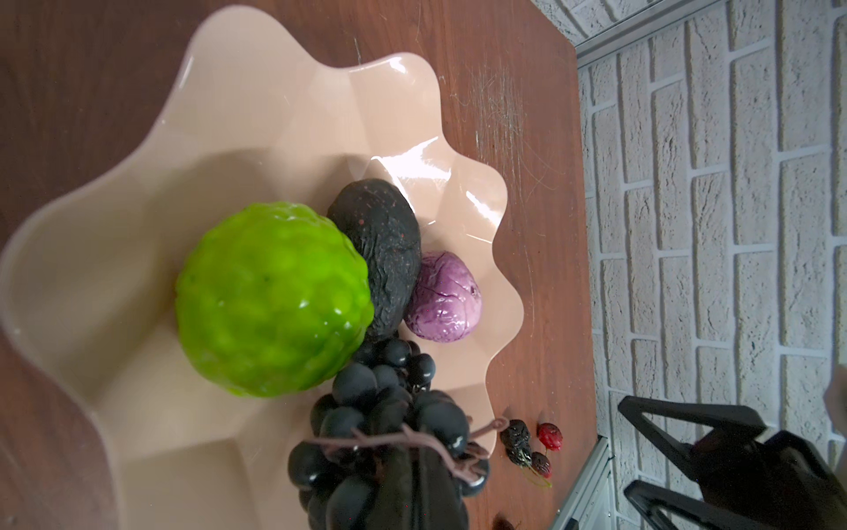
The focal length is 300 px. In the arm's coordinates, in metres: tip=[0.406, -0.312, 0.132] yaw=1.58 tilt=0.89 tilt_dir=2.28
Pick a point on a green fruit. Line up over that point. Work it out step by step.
Green fruit: at (275, 308)
Where the gripper would land: (280, 374)
Offset right in the picture ≈ -0.033 m
Offset up in the picture ≈ 0.040 m
Picture right, in the arm's axes = (cos(yaw), sin(yaw)) = (cos(1.58), sin(1.58)) = (-0.009, 1.000)
Picture up, in the arm's axes = (-sin(yaw), cos(yaw)) = (-1.000, -0.009)
Move = offset right × picture right + offset up × picture up = -0.033 × (-0.009, 1.000) + 0.040 × (-1.000, -0.009) = (-0.040, -0.033) m
Goal = tip + move = (0.406, -0.312) + (-0.040, -0.033) = (0.366, -0.345) m
Distance to move = √((-0.040)² + (-0.033)²) = 0.052 m
Lined up already (within 0.02 m)? 0.052 ≥ 0.02, so no
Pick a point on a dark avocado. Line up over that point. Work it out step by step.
Dark avocado: at (369, 212)
Where the gripper would land: (280, 374)
Offset right in the picture ≈ 0.023 m
Offset up in the picture ≈ 0.084 m
Picture right, in the arm's axes = (cos(yaw), sin(yaw)) = (cos(1.58), sin(1.58)) = (-0.009, 1.000)
Picture up, in the arm's axes = (-sin(yaw), cos(yaw)) = (-1.000, -0.009)
Move = offset right × picture right + offset up × picture up = 0.023 × (-0.009, 1.000) + 0.084 × (-1.000, -0.009) = (-0.084, 0.022) m
Goal = tip + move = (0.406, -0.312) + (-0.084, 0.022) = (0.322, -0.290) m
Distance to move = √((-0.084)² + 0.022²) = 0.087 m
Lined up already (within 0.02 m)? 0.087 ≥ 0.02, so no
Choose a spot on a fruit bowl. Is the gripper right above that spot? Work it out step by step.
Fruit bowl: at (271, 126)
Where the gripper would land: (280, 374)
Offset right in the picture ≈ -0.023 m
Offset up in the picture ≈ 0.116 m
Picture right, in the arm's axes = (cos(yaw), sin(yaw)) = (cos(1.58), sin(1.58)) = (-0.009, 1.000)
Picture up, in the arm's axes = (-sin(yaw), cos(yaw)) = (-1.000, -0.009)
Move = offset right × picture right + offset up × picture up = -0.023 × (-0.009, 1.000) + 0.116 × (-1.000, -0.009) = (-0.116, -0.024) m
Goal = tip + move = (0.406, -0.312) + (-0.116, -0.024) = (0.290, -0.336) m
Distance to move = √((-0.116)² + (-0.024)²) = 0.118 m
Lined up (within 0.02 m)? 0.118 ≥ 0.02, so no
